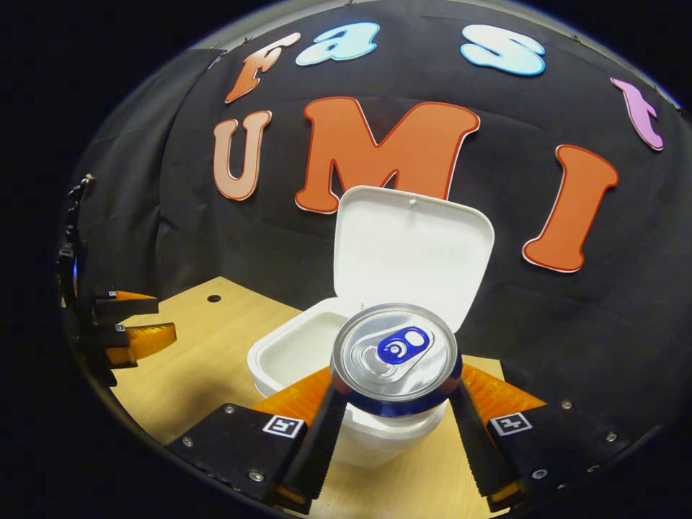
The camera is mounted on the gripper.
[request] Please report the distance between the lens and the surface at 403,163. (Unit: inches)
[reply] about 14.9 inches
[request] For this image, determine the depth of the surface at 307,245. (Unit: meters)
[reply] about 0.578 meters
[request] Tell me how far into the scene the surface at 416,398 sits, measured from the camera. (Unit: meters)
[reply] about 0.083 meters
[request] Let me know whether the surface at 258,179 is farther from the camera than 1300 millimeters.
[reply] no
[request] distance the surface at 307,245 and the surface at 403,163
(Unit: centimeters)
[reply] about 32.1 centimeters
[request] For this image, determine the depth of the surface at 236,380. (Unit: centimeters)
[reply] about 43.5 centimeters
